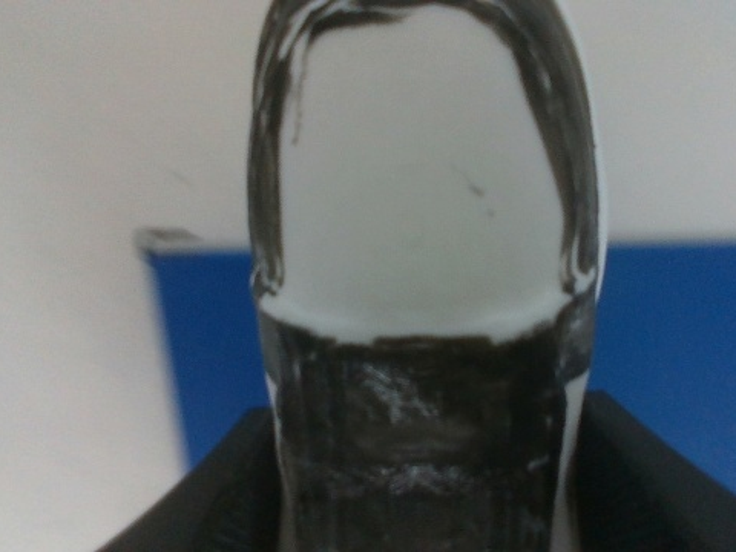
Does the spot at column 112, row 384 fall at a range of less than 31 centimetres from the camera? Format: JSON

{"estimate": true}

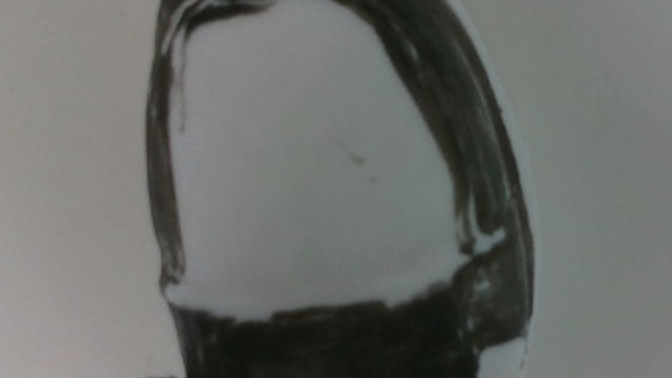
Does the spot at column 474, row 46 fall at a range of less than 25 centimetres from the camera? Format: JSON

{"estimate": true}

